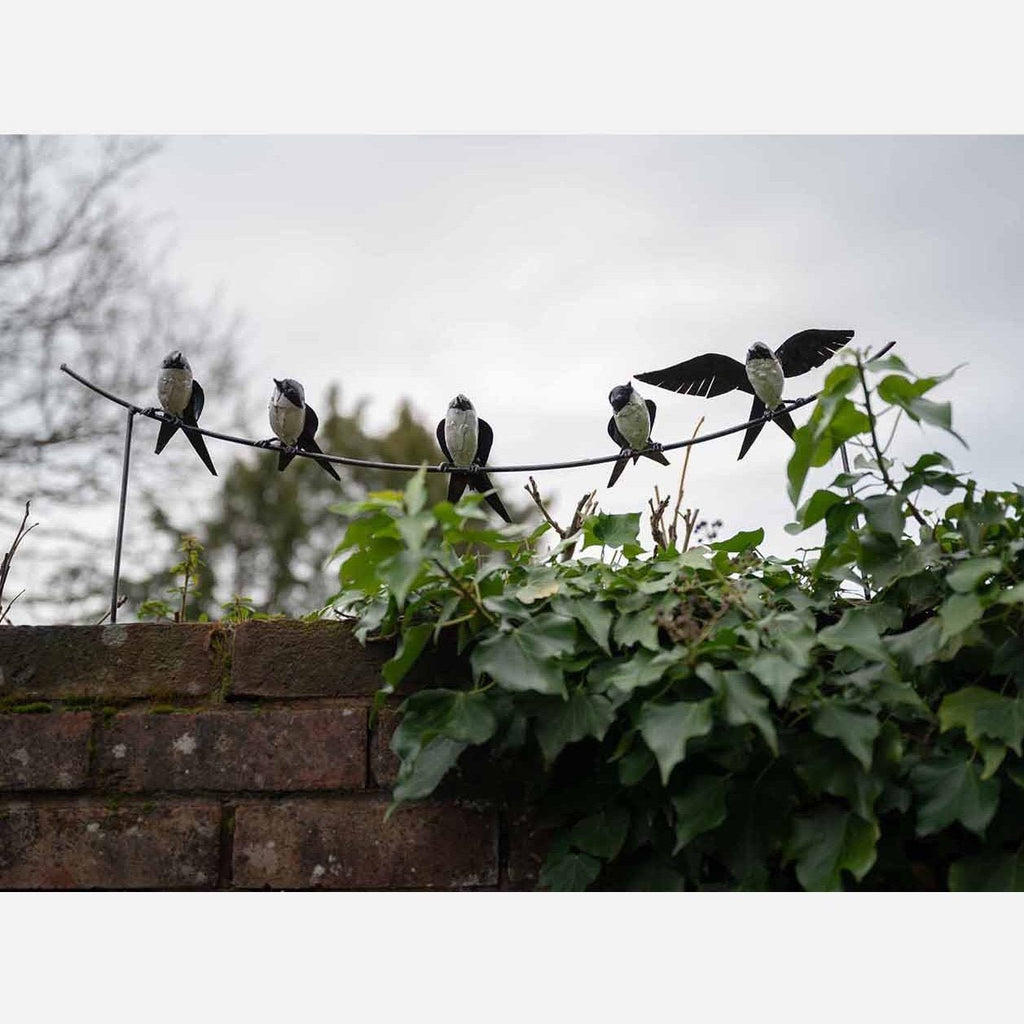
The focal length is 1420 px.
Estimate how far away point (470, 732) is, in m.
1.00
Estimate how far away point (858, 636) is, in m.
0.99
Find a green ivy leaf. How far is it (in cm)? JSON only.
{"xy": [527, 654], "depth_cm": 100.3}
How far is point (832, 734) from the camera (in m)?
0.97
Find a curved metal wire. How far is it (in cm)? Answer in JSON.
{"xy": [435, 470], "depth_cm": 120.6}
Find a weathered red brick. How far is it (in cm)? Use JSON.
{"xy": [235, 749], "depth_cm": 110.9}
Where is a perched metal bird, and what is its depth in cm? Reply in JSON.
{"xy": [752, 376], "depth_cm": 121.9}
